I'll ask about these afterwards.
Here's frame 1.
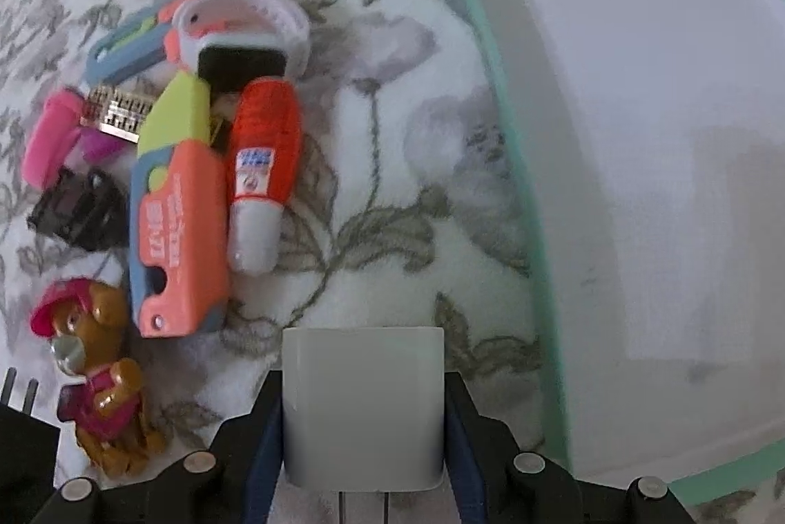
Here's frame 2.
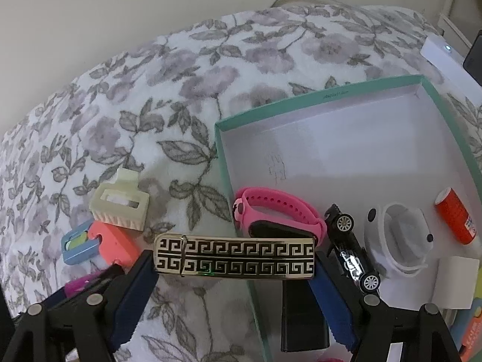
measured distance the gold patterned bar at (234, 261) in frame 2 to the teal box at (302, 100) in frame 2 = 14.8 cm
